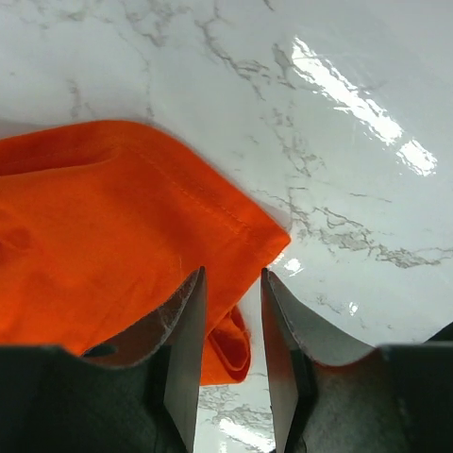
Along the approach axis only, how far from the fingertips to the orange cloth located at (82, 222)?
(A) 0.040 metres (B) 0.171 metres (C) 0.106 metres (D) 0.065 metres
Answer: A
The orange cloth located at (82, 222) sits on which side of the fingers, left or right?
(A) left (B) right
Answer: A
